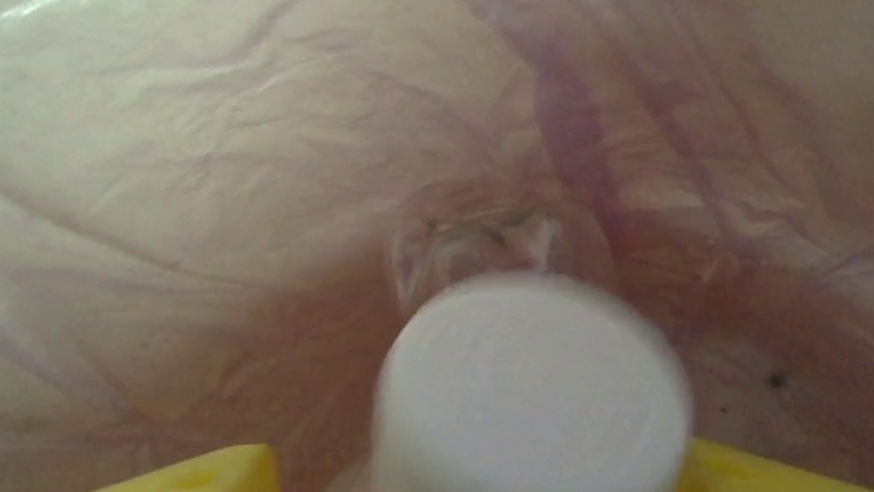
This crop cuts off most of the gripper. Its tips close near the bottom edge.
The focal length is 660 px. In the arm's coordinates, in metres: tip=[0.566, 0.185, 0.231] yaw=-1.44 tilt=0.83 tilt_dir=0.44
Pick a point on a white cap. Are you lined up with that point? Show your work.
White cap: at (531, 416)
Going straight down, the gripper lands at: (460, 472)
Error right in the image: about 0.015 m
Error up in the image: about 0.006 m
Image right, in the arm's axes = (cos(yaw), sin(yaw)) = (cos(-1.44), sin(-1.44)) = (0.130, -0.991)
Image up, in the arm's axes = (-sin(yaw), cos(yaw)) = (0.991, 0.130)
Move = error right * image right + error up * image up = 0.015 * (0.130, -0.991) + 0.006 * (0.991, 0.130) = (0.008, -0.014) m
New position = tip + move = (0.566, 0.185) + (0.008, -0.014) = (0.574, 0.171) m
Distance to move = sqrt(0.008^2 + (-0.014)^2) = 0.016 m
Lined up (within 0.02 m)? 0.016 < 0.02, so yes
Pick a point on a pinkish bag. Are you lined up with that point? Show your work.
Pinkish bag: at (242, 61)
Going straight down, the gripper lands at: (460, 472)
Error right in the image: about -0.035 m
Error up in the image: about 0.068 m
Image right, in the arm's axes = (cos(yaw), sin(yaw)) = (cos(-1.44), sin(-1.44)) = (0.130, -0.991)
Image up, in the arm's axes = (-sin(yaw), cos(yaw)) = (0.991, 0.130)
Move = error right * image right + error up * image up = -0.035 * (0.130, -0.991) + 0.068 * (0.991, 0.130) = (0.063, 0.044) m
New position = tip + move = (0.566, 0.185) + (0.063, 0.044) = (0.629, 0.229) m
Distance to move = sqrt(0.063^2 + 0.044^2) = 0.077 m
Lined up (within 0.02 m)? 0.077 >= 0.02, so no
